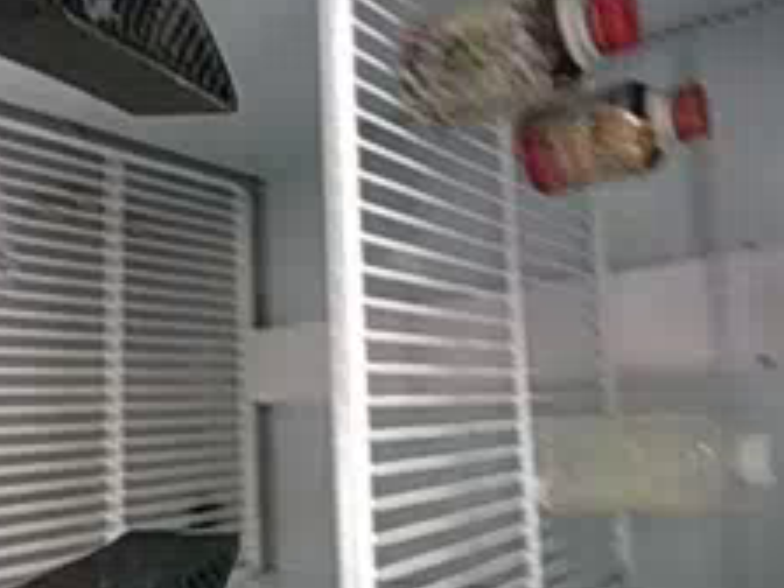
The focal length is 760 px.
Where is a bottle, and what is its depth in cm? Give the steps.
Pixel: (495, 57)
Edge pixels: (404, 91), (635, 7)
Size in the image = √((635 − 404)² + (91 − 7)²) = 246 px
Real size ≈ 13.2 cm
Depth = focal length × real size / size in the image = 760 × 13.2 / 246 = 40.8 cm
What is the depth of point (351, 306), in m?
0.372
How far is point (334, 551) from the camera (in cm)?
84.7
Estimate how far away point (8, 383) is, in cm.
69.5
